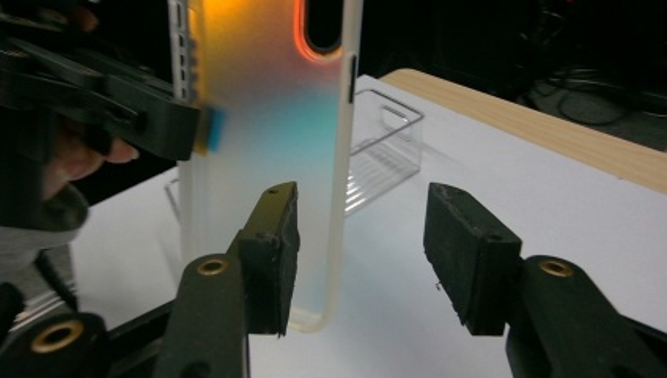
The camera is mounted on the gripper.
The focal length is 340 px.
Measured from the camera, the farther of the surface at (x=626, y=233) and the surface at (x=92, y=144) is the surface at (x=626, y=233).
The depth at the surface at (x=224, y=100) is 14.2 cm.
Measured point to point, the surface at (x=30, y=126) and the surface at (x=92, y=144) are 3.2 cm apart.
The surface at (x=368, y=331) appears at a camera distance of 26.8 cm.
Along the camera's viewing axis, the surface at (x=123, y=100) is 13.3 cm out.
The distance between the lens and the surface at (x=128, y=107) is 13.0 cm.
